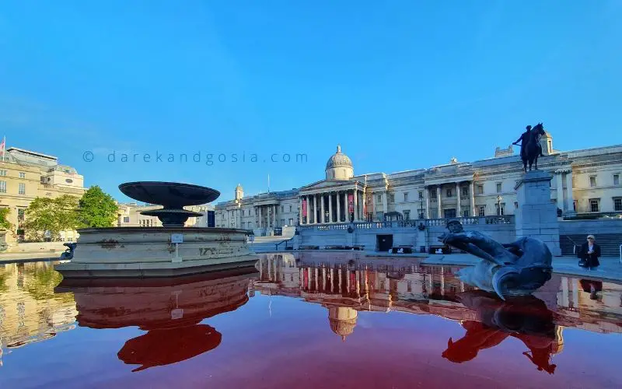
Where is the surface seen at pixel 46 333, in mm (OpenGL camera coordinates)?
(-4824, -2529, -5613)

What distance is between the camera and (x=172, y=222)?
17.8 meters

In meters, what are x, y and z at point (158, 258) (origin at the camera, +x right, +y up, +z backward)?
(-6.04, -2.55, -12.24)

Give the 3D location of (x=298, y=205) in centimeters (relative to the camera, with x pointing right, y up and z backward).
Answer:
(-332, -292, -7975)

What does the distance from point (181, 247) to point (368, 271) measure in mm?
8437

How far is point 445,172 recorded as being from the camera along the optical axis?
5719 centimetres

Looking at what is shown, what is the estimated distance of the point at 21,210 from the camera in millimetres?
52438

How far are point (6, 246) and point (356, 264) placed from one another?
3776cm

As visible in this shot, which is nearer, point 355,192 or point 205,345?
point 205,345

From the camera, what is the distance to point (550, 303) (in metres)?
7.39

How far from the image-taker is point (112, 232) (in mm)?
12289

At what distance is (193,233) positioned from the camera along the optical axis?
1320 cm

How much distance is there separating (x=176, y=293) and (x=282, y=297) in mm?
3040

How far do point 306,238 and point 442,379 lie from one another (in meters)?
32.2

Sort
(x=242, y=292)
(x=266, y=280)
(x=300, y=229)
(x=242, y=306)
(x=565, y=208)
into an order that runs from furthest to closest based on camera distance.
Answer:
(x=565, y=208), (x=300, y=229), (x=266, y=280), (x=242, y=292), (x=242, y=306)

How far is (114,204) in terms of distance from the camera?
55906 millimetres

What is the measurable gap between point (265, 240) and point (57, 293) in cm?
4361

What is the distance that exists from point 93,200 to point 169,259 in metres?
50.2

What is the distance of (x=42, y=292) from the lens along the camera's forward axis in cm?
969

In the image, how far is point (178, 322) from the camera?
6.09 meters

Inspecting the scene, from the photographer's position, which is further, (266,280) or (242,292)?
(266,280)

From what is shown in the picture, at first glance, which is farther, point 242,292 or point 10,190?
point 10,190

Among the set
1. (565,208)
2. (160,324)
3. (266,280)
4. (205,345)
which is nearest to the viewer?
(205,345)
